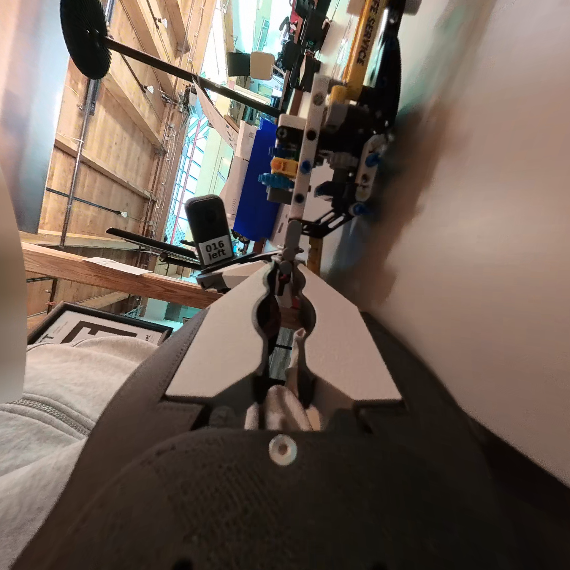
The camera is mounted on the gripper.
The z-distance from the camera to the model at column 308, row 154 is 4.6 inches.
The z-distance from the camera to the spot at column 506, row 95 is 2.9 inches.
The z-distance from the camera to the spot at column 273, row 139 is 23.2 inches.
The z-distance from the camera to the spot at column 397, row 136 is 5.2 inches.
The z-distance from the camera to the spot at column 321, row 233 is 5.7 inches.
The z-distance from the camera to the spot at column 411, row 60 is 5.4 inches.
